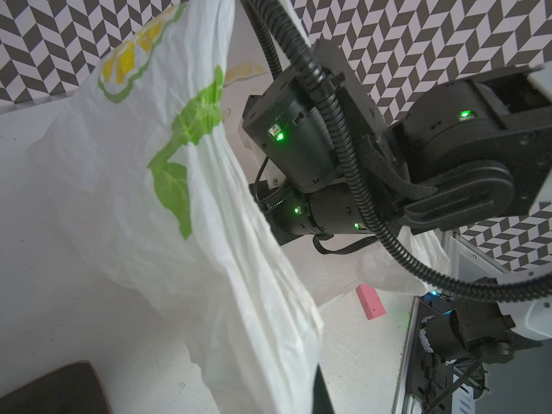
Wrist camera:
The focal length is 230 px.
Tell me the distance from the camera to pixel (402, 61). Answer in mm. Leave out the unit.
441
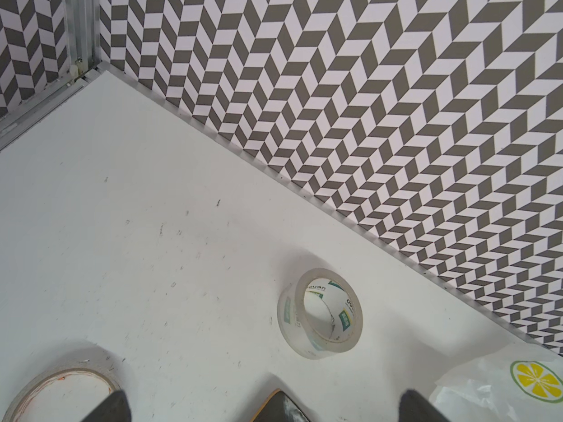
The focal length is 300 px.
Tell me the distance from the camera to pixel (437, 127). Answer in mm. Leave out the unit.
429
